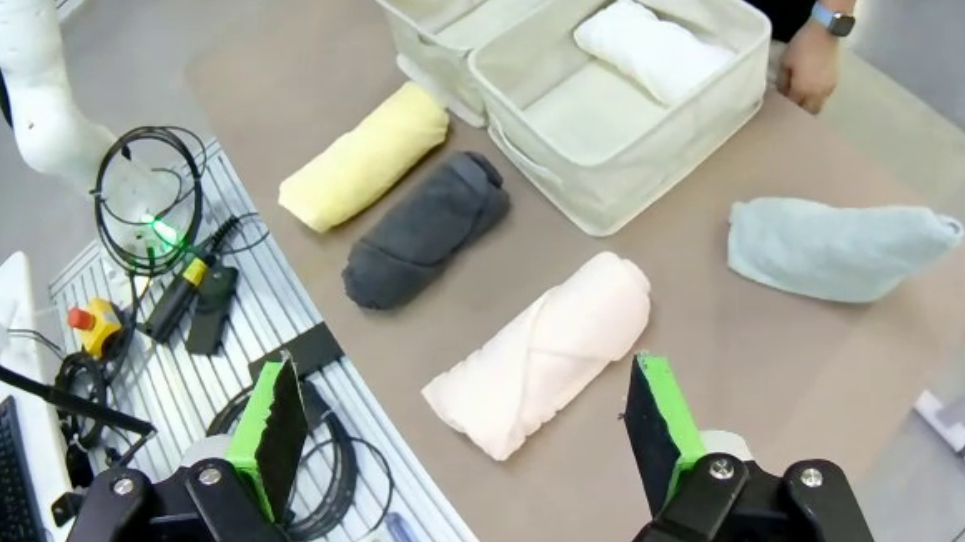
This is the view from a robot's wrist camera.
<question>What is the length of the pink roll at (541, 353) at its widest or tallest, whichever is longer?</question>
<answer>Roughly 8.7 inches.</answer>
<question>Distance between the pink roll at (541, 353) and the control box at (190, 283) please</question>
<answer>Roughly 26.1 inches.</answer>
